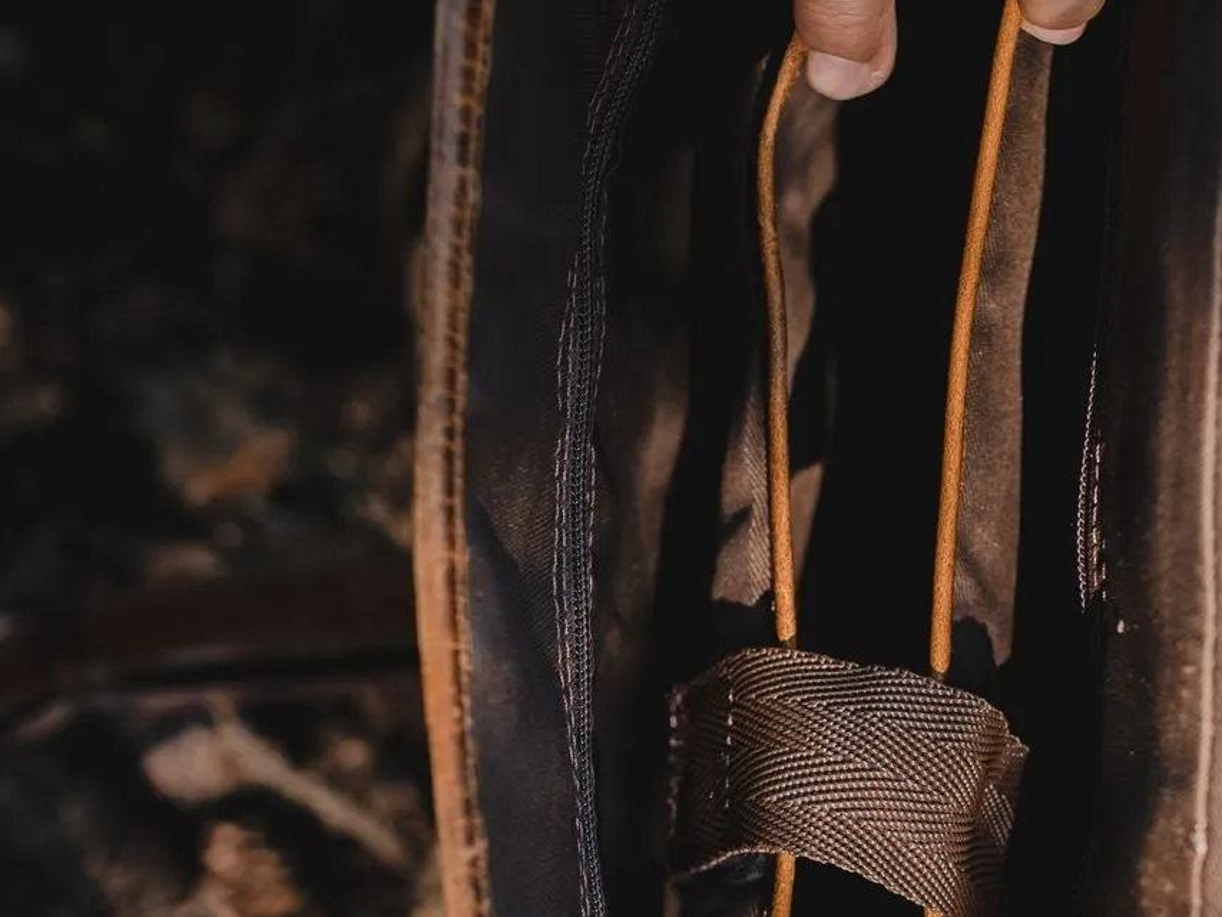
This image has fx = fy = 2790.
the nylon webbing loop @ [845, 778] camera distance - 38.8 cm.
